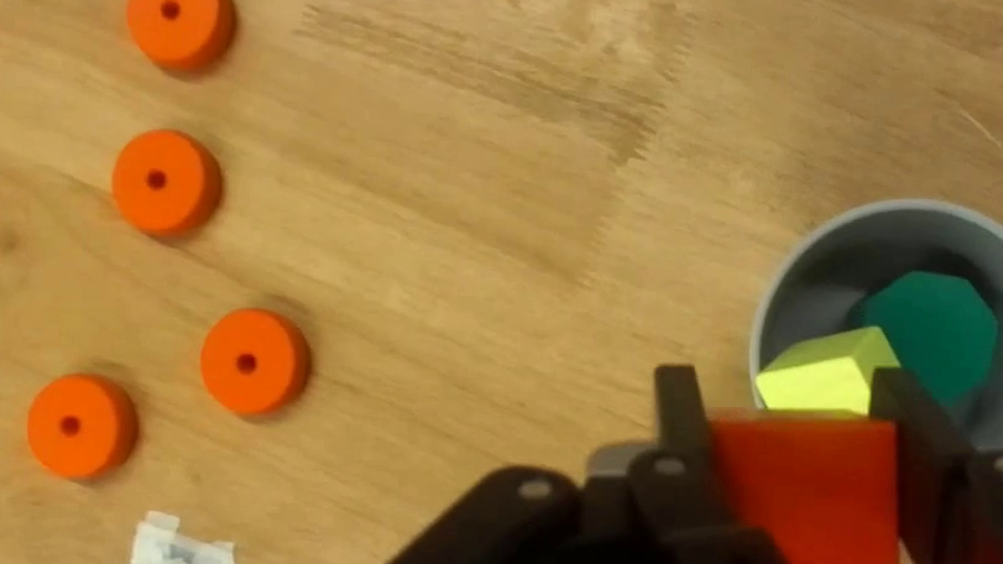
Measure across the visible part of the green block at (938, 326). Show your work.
Real size ≈ 3.8 cm
Opposite edges: (890, 283), (989, 373)
Size in pixels = √((989 − 890)² + (373 − 283)²) = 134 px
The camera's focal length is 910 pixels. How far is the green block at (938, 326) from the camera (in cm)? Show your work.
Distance = focal length × real size ÷ size in pixels = 910 × 3.8 ÷ 134 = 25.8 cm
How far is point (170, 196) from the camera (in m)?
0.32
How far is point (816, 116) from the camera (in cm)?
30.9
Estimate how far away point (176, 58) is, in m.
0.32
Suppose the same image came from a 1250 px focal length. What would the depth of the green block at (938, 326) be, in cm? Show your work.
Distance = focal length × real size ÷ size in pixels = 1250 × 3.8 ÷ 134 = 35.4 cm
